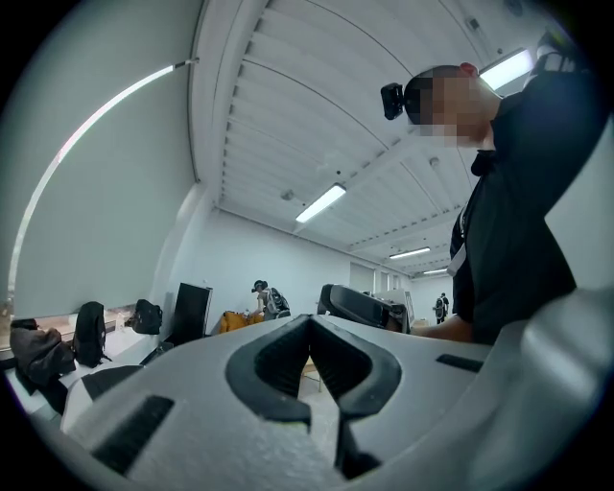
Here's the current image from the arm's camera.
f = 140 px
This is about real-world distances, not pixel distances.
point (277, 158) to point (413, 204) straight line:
2.59 m
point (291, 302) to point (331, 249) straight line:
1.99 m
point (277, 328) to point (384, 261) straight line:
5.63 m
